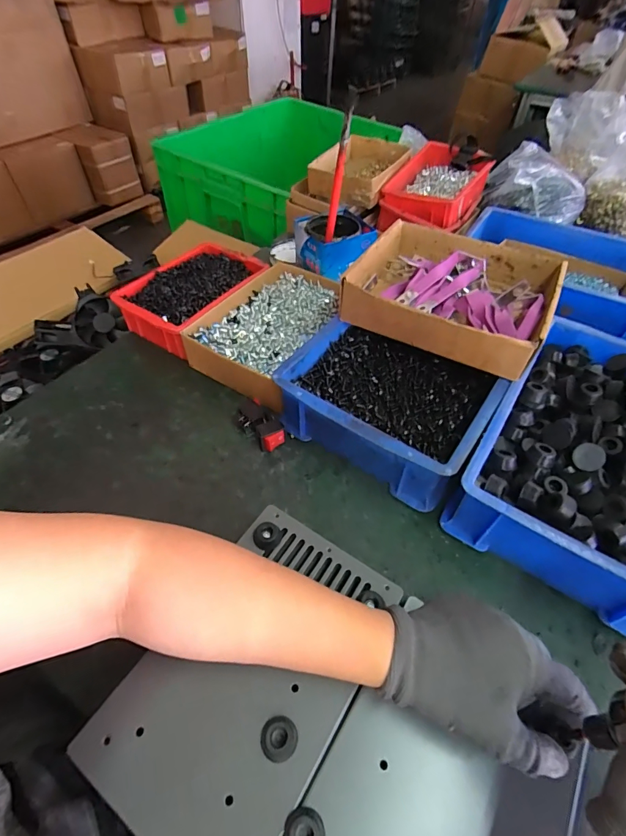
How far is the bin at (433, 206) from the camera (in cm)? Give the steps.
Edge pixels: (381, 189), (483, 189)
Physical size ~ 18.0 cm
Size in the image = 483 - 381 = 102 px
Focal length ~ 410 px
Distance = focal length * physical size / size in the image = 410 * 18.0 / 102 = 72.4 cm
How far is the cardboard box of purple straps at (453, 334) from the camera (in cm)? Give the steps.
Edge pixels: (357, 260), (550, 327)
Physical size ~ 24.5 cm
Size in the image = sqrt((550 - 357)**2 + (327 - 260)**2) = 204 px
Distance = focal length * physical size / size in the image = 410 * 24.5 / 204 = 49.2 cm
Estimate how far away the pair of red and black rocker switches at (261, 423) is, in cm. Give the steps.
Edge pixels: (240, 404), (281, 445)
Physical size ~ 6.7 cm
Size in the image = sqrt((281 - 240)**2 + (445 - 404)**2) = 58 px
Distance = focal length * physical size / size in the image = 410 * 6.7 / 58 = 47.4 cm
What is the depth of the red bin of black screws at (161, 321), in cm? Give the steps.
Edge pixels: (218, 246), (139, 337)
Physical size ~ 17.3 cm
Size in the image = sqrt((218 - 139)**2 + (337 - 246)**2) = 121 px
Distance = focal length * physical size / size in the image = 410 * 17.3 / 121 = 58.6 cm
